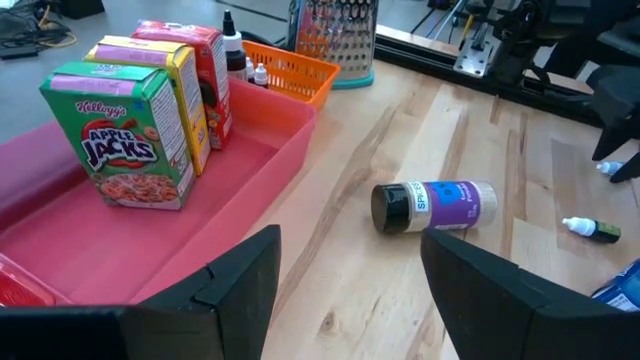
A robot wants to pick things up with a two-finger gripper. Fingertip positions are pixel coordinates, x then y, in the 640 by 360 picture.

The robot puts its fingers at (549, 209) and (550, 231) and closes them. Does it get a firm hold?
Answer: No

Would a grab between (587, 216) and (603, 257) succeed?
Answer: Yes

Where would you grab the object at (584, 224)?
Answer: [[584, 216], [599, 253]]

